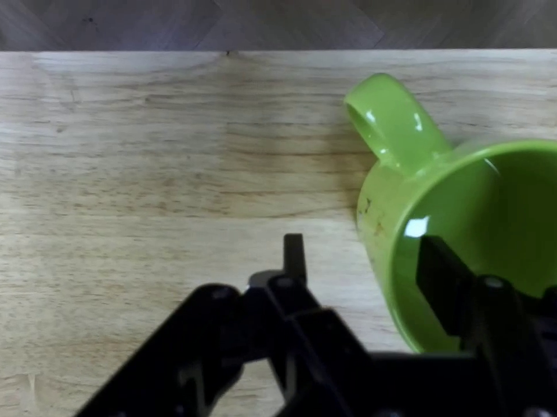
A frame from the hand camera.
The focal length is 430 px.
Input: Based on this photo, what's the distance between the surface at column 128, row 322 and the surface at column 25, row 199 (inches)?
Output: It comes to 4 inches.
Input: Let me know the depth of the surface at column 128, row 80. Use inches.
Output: Approximately 9 inches.
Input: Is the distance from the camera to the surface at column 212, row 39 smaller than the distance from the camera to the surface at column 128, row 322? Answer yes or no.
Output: no
